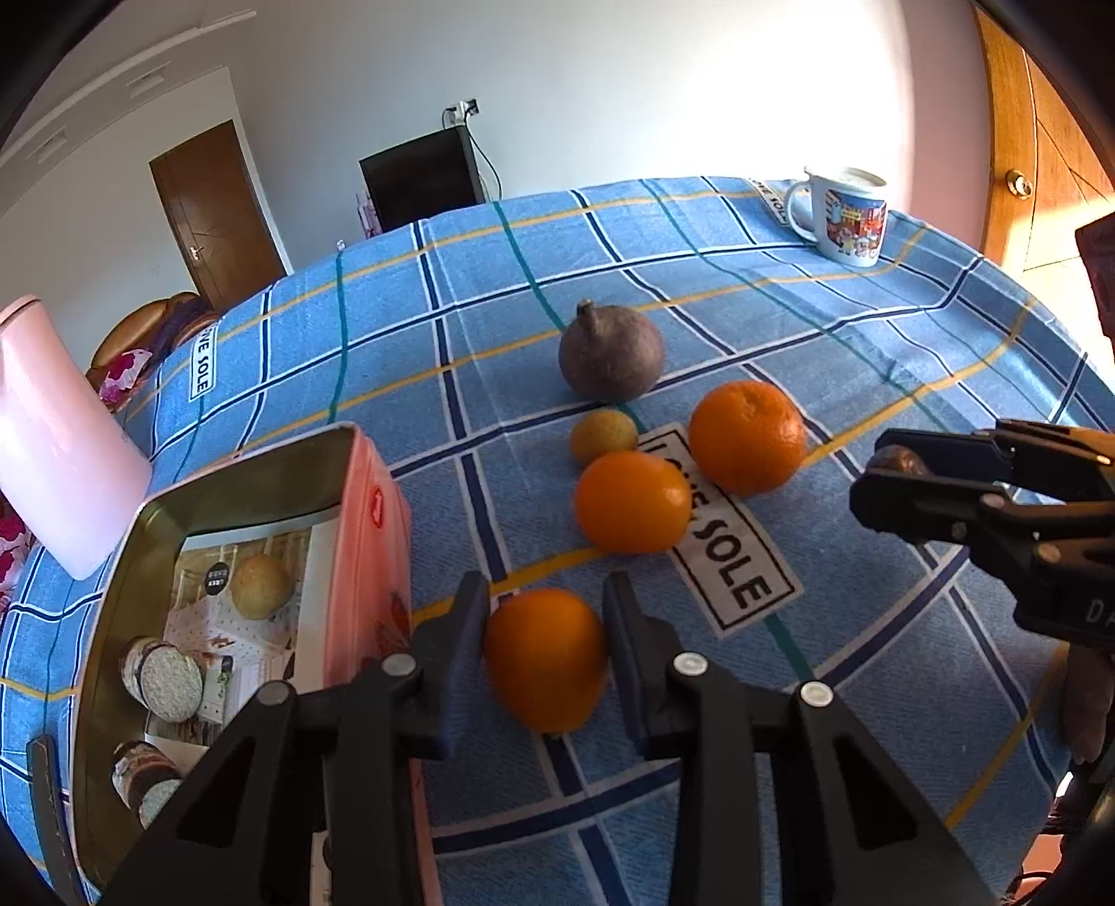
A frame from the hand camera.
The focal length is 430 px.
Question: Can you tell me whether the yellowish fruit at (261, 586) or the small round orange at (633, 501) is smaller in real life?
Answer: The yellowish fruit

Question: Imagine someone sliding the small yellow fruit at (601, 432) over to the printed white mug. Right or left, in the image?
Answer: Right

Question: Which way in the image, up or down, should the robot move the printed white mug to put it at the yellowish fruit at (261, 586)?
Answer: Down

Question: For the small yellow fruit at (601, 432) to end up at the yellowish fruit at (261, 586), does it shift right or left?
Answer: Left

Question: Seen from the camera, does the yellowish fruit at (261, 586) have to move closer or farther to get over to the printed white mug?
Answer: Farther

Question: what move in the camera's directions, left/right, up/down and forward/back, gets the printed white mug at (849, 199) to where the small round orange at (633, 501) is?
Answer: 26 cm to the left, then 27 cm down, then 13 cm back

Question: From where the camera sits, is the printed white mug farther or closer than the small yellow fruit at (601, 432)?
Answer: Farther

